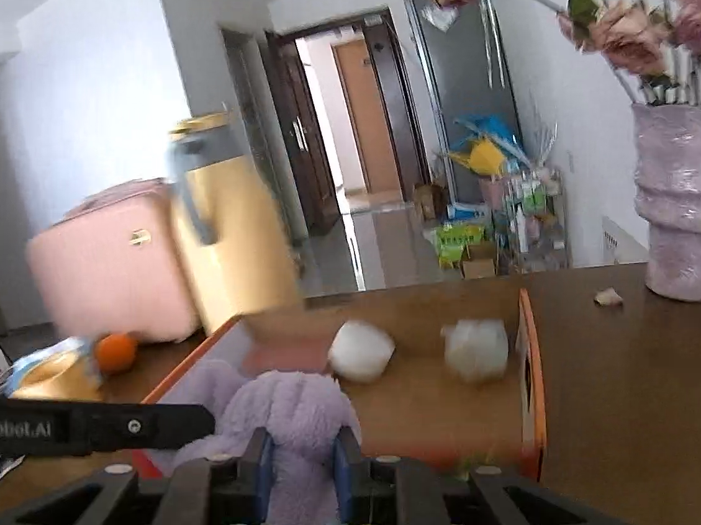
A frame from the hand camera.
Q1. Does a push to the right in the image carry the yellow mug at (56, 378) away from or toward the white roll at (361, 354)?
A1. toward

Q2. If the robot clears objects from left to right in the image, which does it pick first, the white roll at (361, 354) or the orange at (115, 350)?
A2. the orange

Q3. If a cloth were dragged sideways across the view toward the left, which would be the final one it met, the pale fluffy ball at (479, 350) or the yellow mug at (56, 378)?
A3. the yellow mug

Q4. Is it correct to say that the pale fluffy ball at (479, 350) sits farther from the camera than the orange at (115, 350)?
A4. no

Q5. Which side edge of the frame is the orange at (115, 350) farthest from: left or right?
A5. right

